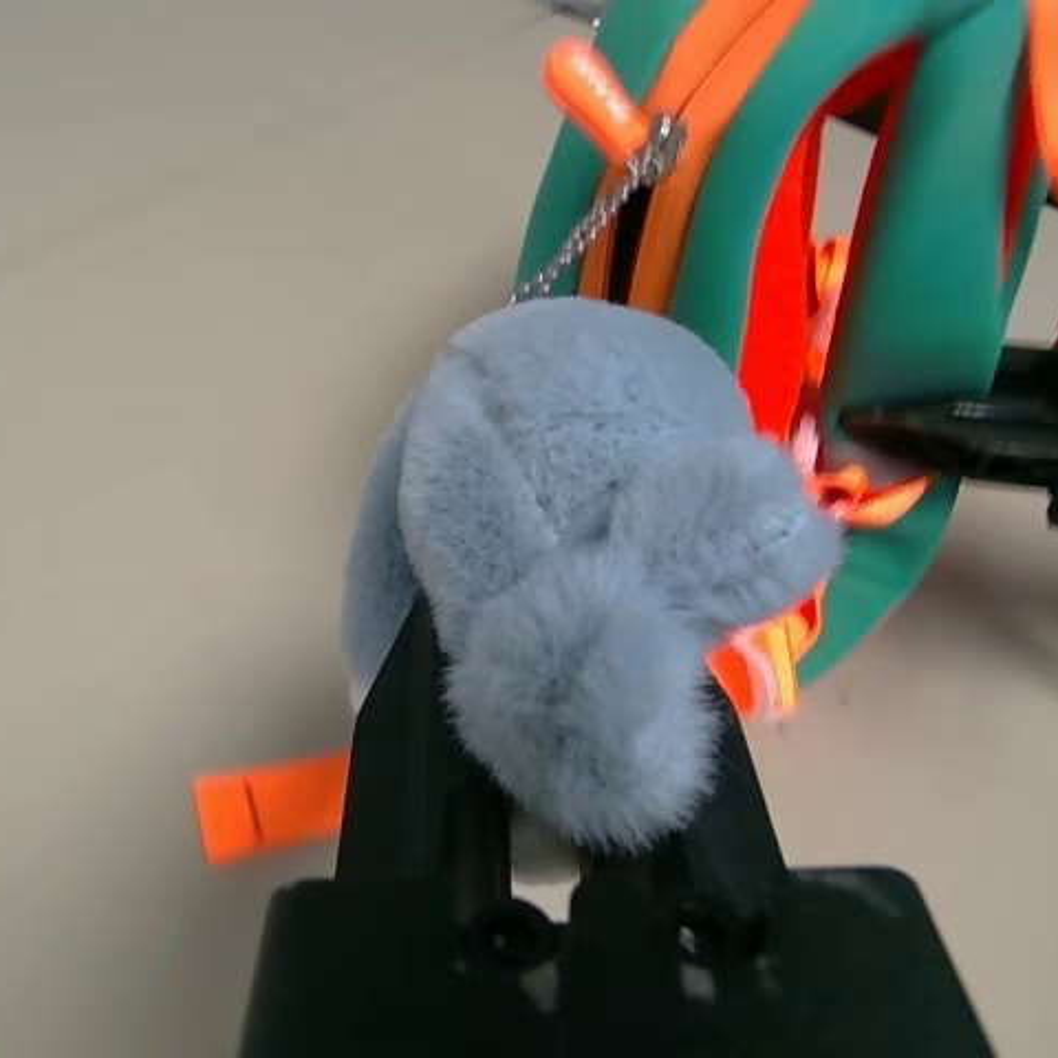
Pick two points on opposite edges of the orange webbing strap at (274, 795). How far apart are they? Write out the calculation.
True size: about 2.5 cm
Edges: (269, 765), (283, 847)
Apparent size = sqrt((283 - 269)^2 + (847 - 765)^2) = 83 px
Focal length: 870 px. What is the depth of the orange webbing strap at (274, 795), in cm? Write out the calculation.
Depth = focal length * true size / apparent size = 870 * 2.5 / 83 = 26.2 cm
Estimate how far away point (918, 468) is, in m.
0.273
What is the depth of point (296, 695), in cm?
29.9
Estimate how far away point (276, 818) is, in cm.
26.7
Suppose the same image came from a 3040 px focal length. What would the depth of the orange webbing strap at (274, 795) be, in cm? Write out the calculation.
Depth = focal length * true size / apparent size = 3040 * 2.5 / 83 = 91.6 cm
